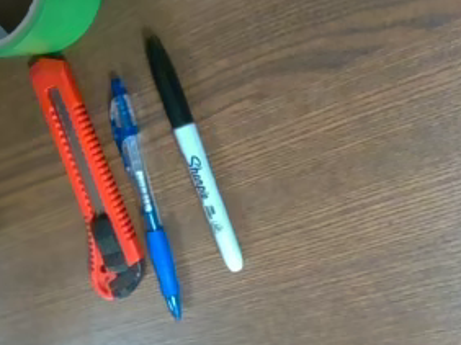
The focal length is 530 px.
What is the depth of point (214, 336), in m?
0.317
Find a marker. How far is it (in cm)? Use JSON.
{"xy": [170, 92], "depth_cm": 28.9}
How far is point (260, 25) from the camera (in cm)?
27.8
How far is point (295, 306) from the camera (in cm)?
30.0
